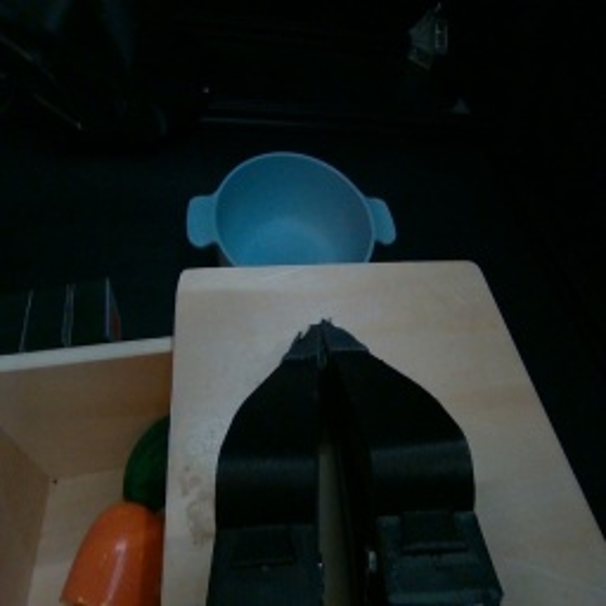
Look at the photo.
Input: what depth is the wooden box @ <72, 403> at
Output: 179 mm
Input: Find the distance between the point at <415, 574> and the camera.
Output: 65 mm
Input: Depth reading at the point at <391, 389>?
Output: 94 mm
